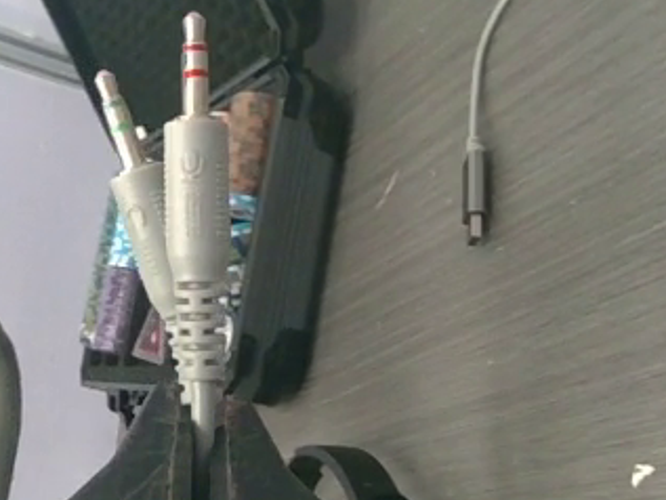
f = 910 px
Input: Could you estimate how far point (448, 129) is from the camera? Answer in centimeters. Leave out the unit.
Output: 49.5
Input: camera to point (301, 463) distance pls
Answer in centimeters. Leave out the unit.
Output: 47.4
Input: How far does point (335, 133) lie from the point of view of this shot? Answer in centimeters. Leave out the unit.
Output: 57.8
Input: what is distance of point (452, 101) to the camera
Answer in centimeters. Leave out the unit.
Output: 49.6
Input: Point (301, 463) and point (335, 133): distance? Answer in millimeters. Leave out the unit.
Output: 212
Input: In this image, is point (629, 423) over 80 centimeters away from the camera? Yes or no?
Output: No.
